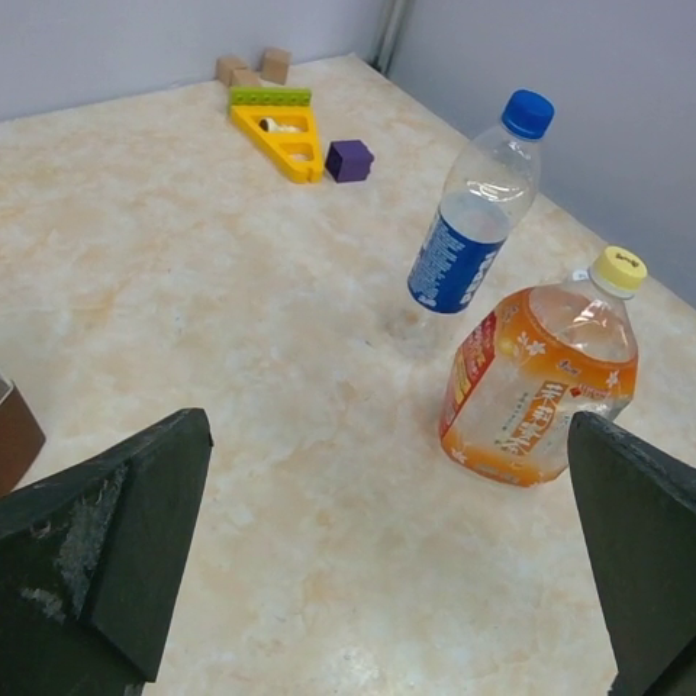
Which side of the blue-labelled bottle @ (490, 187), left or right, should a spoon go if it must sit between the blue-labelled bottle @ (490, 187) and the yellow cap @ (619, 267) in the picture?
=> right
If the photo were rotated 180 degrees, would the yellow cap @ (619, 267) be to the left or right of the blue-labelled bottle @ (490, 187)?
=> left
